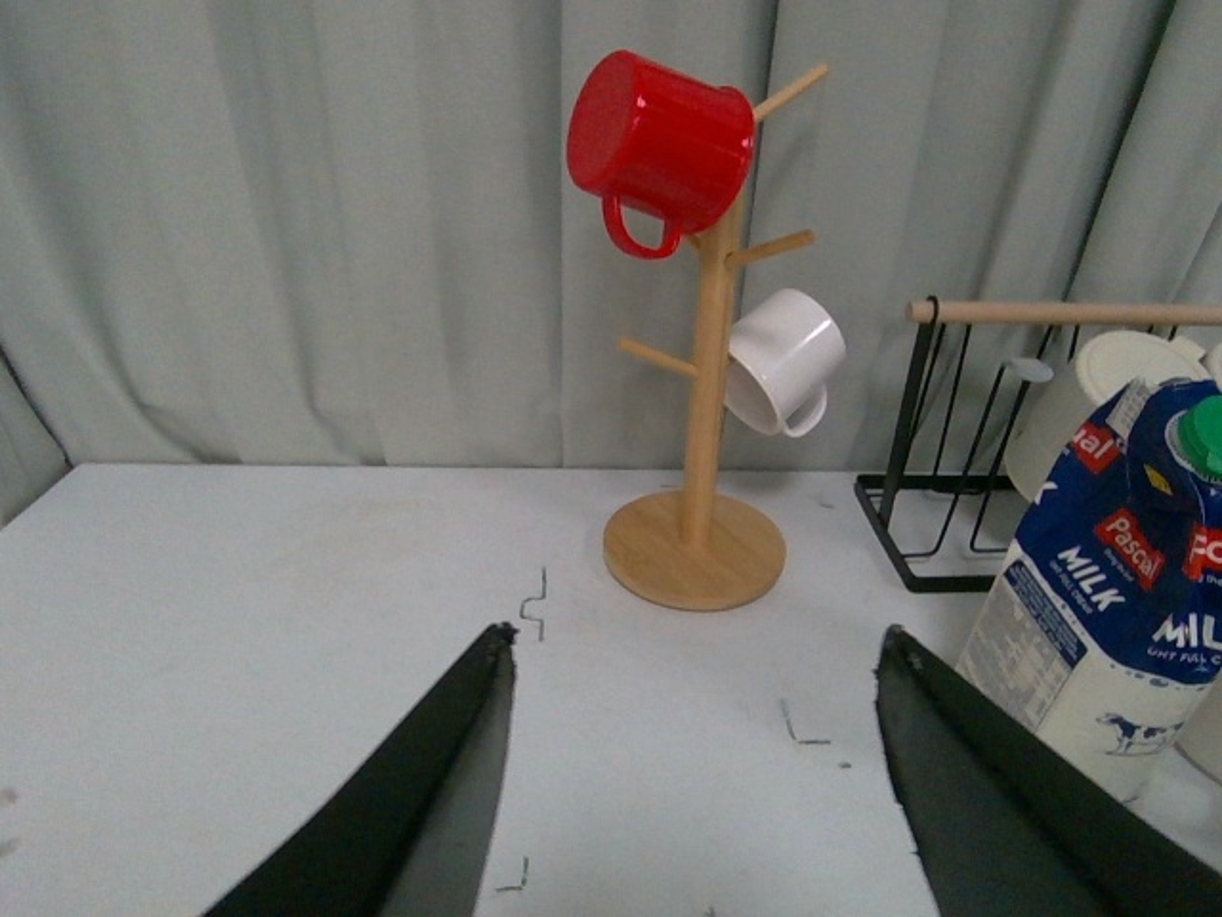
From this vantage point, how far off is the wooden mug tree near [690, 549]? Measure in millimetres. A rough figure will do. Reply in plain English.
The distance between the lens and the wooden mug tree near [690, 549] is 519 millimetres.

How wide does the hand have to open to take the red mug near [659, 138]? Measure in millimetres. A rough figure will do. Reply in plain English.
The physical width of the red mug near [659, 138] comes out to 90 millimetres.

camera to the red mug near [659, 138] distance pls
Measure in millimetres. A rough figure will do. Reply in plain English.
In this image, the depth of the red mug near [659, 138] is roughly 343 millimetres.

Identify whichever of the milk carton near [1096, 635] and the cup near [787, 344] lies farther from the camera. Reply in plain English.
Comparing how far the milk carton near [1096, 635] and the cup near [787, 344] are from the camera, the farther is the cup.

